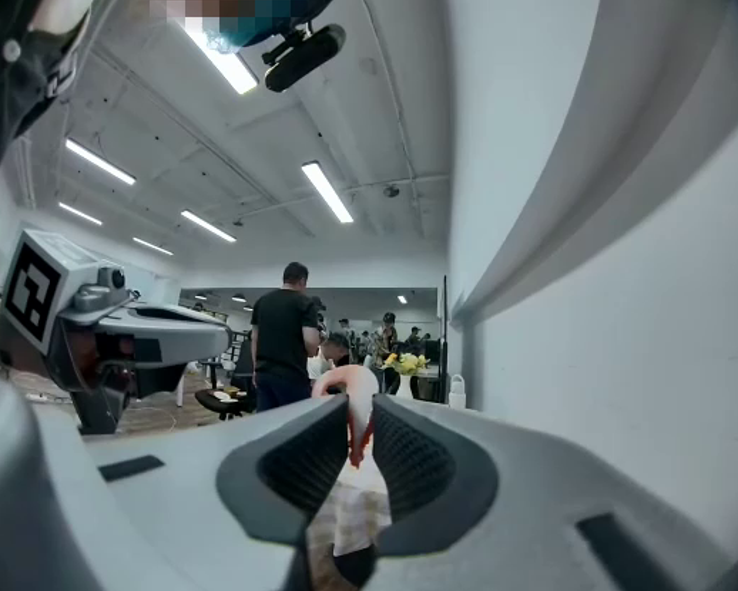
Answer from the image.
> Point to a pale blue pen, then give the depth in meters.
Pale blue pen not found.
